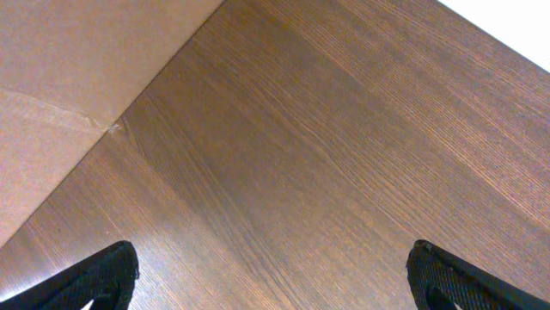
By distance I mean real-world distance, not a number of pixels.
The spot at [306, 223] is how far from the spot at [69, 261]? Round it. Roughly 35 cm.
Compare the depth of the spot at [69, 261] and the spot at [502, 23]. Which is farther? The spot at [69, 261].
How far away does the spot at [348, 282] sit from the point where this was shot? Round it. Roughly 34 cm.
How far into the scene is the spot at [147, 165], counting from the camera? Round it. Roughly 40 cm.
What's the depth of the spot at [248, 212] in this frame? Round it. Roughly 37 cm.
is the spot at [353, 180] closer than 14 cm to the camera
Answer yes or no. No.
